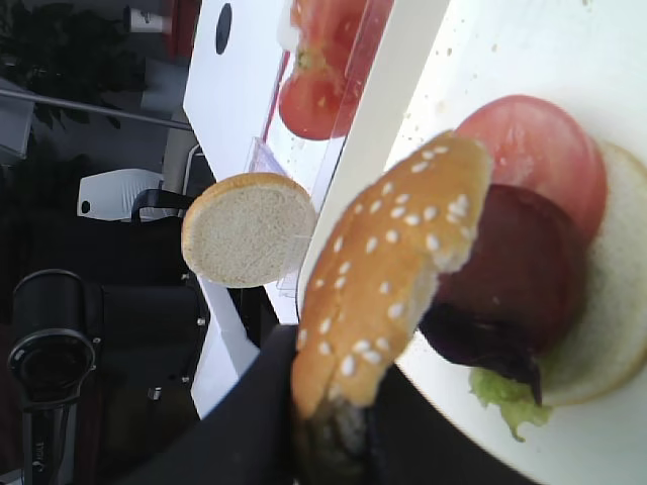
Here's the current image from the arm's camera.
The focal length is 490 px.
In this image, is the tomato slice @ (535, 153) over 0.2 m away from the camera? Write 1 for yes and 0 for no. 0
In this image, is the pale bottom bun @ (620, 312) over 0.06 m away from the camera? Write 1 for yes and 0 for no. 1
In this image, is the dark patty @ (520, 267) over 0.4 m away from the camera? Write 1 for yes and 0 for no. 0
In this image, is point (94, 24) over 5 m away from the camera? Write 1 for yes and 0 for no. 0
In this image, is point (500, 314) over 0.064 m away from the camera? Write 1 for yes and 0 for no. 1
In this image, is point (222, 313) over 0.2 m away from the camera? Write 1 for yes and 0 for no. 1
